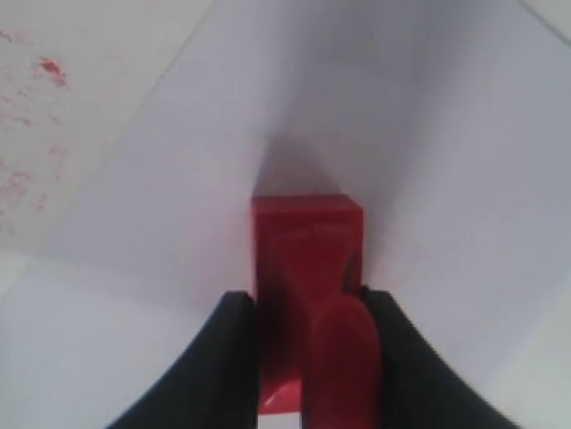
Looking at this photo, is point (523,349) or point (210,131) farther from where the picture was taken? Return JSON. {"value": "point (523,349)"}
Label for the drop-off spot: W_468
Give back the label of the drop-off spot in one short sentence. The drop-off spot is labelled W_468.
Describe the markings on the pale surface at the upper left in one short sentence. There are scattered red smudges and specks on it.
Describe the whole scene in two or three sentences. Two dark gripper fingers reach in from the bottom of the photo around a red block-like object with a rounded red part rising toward the camera. It is over a plain white sheet lying on a pale surface. Some reddish marks are visible at the upper left, and the picture is slightly blurry.
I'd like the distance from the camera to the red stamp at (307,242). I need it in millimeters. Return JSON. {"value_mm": 120}
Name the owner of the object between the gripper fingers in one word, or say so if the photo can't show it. Unknown
